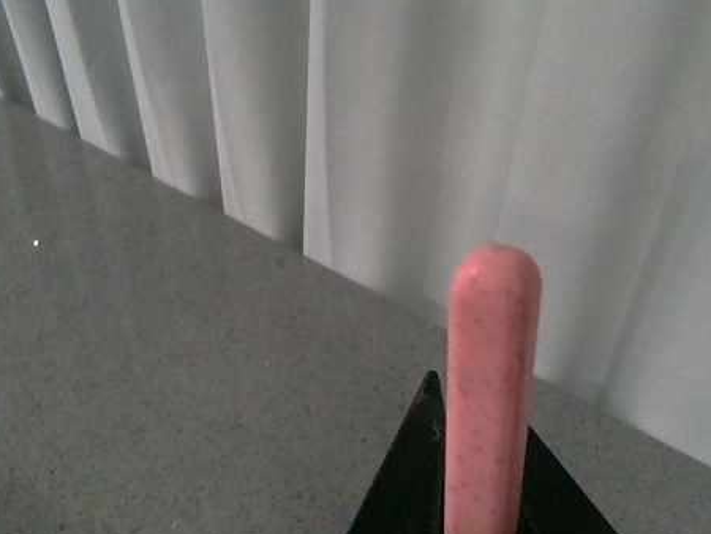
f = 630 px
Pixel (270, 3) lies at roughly 53.9 centimetres from the camera.
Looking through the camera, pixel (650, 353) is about 48.7 centimetres away.
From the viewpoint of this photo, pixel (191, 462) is 47.4 centimetres away.
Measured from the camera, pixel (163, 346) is 57.1 centimetres away.
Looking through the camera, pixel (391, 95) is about 51.1 centimetres away.
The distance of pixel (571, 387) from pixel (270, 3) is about 42.7 centimetres.
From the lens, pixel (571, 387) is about 55.2 centimetres away.
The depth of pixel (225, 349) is 57.0 centimetres.
